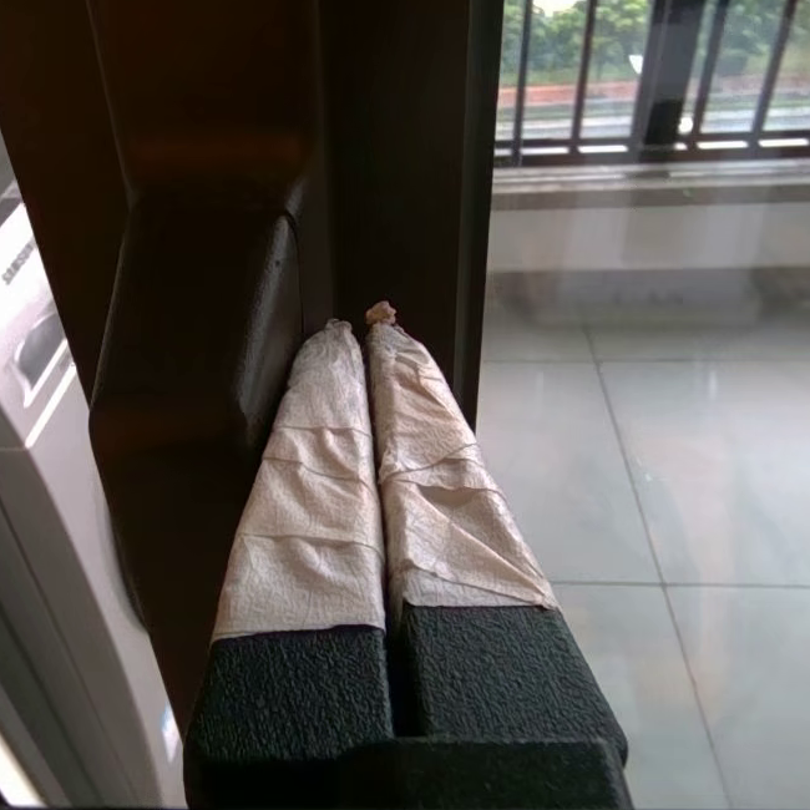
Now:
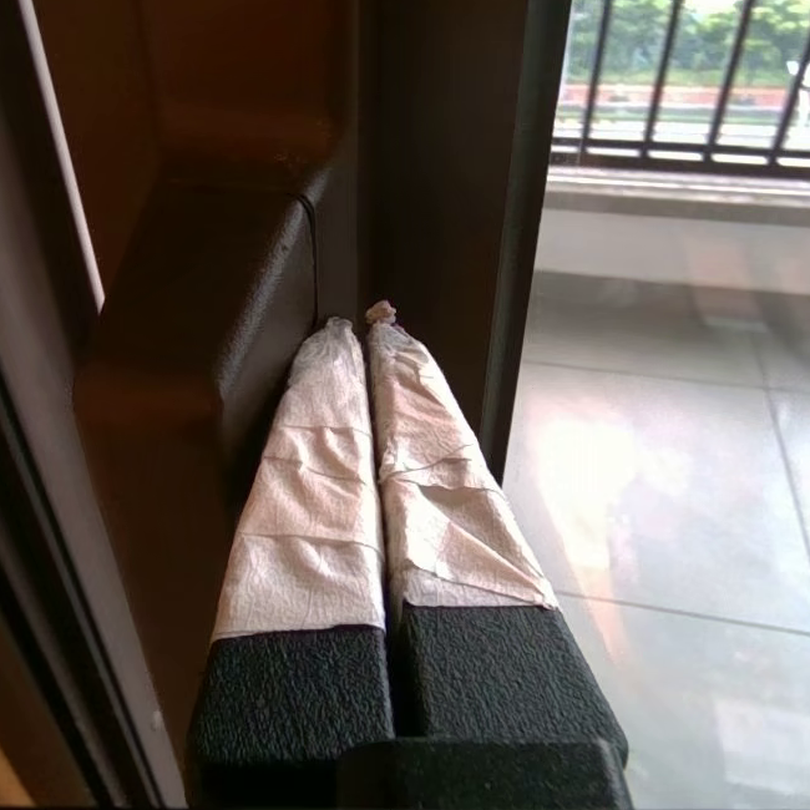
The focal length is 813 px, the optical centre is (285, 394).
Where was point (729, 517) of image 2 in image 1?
[567, 485]
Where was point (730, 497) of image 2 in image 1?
[567, 467]
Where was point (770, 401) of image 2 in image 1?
[598, 372]
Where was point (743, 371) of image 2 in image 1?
[572, 347]
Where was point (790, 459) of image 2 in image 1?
[619, 423]
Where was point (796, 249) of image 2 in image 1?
[608, 229]
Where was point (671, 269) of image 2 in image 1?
[500, 259]
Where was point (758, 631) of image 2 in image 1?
[598, 588]
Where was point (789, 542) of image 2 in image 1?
[621, 501]
